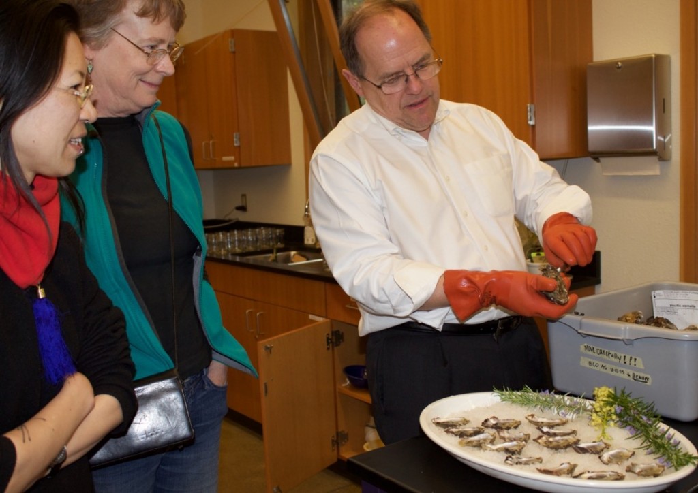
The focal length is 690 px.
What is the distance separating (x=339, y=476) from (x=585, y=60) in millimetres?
1991

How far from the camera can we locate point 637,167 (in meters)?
2.34

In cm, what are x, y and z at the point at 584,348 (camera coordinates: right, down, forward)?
(44, 19, 129)

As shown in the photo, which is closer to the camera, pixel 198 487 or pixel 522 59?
pixel 198 487

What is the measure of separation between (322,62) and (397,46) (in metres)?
1.81

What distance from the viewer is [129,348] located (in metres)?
1.16

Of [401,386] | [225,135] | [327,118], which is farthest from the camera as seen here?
[225,135]

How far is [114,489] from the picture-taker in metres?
1.29

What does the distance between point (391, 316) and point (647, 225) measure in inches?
50.6

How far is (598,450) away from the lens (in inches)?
39.9

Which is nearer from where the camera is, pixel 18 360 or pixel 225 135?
pixel 18 360

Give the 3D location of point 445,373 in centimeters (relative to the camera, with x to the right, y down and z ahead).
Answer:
(21, 28, 150)

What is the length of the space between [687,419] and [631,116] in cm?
136

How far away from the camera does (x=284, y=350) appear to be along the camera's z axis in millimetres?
2531

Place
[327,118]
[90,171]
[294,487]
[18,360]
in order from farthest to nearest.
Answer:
[327,118] > [294,487] > [90,171] > [18,360]

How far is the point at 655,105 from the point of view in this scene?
2197 mm

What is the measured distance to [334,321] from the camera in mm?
2861

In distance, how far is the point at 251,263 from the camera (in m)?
3.40

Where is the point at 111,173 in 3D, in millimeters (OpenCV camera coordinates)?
(-462, -141, 1337)

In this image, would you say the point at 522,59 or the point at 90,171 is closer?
the point at 90,171

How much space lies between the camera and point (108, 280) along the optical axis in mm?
1273

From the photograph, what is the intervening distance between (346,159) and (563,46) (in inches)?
46.6

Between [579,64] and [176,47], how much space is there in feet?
5.15
